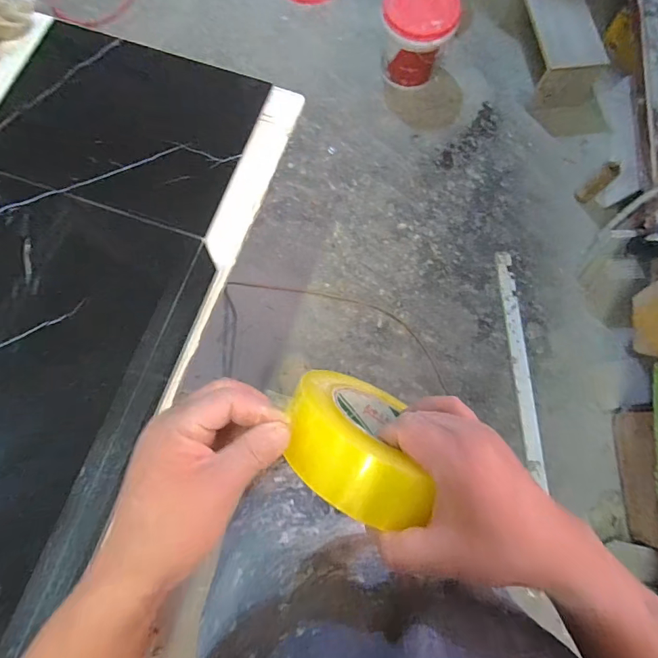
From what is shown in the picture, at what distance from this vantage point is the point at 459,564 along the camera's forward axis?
262 millimetres

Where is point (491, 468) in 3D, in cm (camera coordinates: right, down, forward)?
(9.9, 8.5, 26.6)

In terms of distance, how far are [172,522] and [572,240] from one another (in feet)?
5.59

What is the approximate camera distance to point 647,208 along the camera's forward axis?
4.101 feet

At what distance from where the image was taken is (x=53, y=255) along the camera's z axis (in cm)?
55.0

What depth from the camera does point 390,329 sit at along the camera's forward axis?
4.756 ft

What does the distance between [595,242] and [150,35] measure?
6.007ft

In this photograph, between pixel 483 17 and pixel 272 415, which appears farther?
pixel 483 17

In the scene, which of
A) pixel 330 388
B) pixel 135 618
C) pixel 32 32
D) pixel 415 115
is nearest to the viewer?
pixel 135 618

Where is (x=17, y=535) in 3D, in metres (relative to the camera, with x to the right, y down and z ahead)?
(-0.341, 0.224, 0.490)

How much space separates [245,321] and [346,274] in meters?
0.38

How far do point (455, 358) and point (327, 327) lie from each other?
1.451 ft

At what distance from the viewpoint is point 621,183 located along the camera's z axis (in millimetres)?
1515

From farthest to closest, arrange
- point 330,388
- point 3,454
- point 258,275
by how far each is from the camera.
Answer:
point 258,275, point 3,454, point 330,388

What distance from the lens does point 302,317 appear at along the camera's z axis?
144.8 cm

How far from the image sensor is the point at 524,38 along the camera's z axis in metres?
1.67

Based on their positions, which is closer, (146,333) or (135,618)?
(135,618)

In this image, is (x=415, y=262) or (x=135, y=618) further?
(x=415, y=262)

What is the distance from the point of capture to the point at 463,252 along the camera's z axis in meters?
1.51

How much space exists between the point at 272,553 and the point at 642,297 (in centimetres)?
117.2

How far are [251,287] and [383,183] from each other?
2.040 feet

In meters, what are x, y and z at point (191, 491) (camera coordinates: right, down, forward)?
(-0.078, 0.092, 0.251)

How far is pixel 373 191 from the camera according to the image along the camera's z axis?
1.54 m
